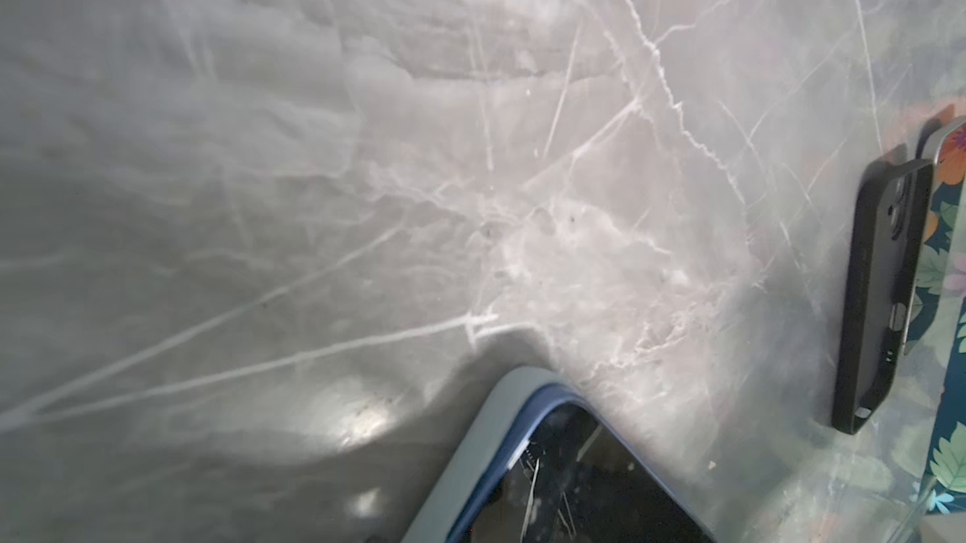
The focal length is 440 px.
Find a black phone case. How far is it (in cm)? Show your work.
Position in the image: (883, 249)
Edges: (852, 433), (899, 165)
Size in pixels = √((899 − 852)² + (433 − 165)²) = 272 px
Real size ≈ 15.7 cm
Distance from the camera = focal length × real size ÷ size in pixels = 440 × 15.7 ÷ 272 = 25.4 cm
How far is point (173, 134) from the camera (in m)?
0.07
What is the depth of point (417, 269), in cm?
9.8
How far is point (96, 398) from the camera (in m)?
0.07
